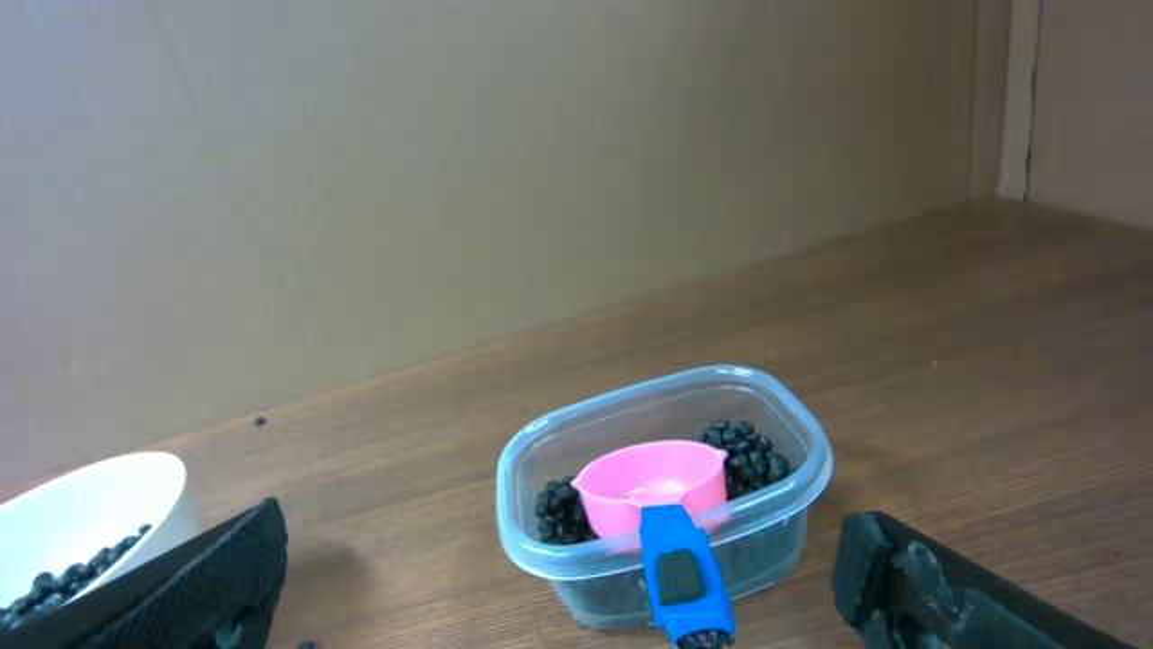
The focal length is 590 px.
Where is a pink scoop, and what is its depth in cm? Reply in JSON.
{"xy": [658, 471], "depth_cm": 32.1}
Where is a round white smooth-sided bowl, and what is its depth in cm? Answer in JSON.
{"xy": [90, 507], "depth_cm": 36.7}
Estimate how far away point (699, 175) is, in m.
0.602
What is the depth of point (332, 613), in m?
0.347
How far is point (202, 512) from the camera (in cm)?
48.4
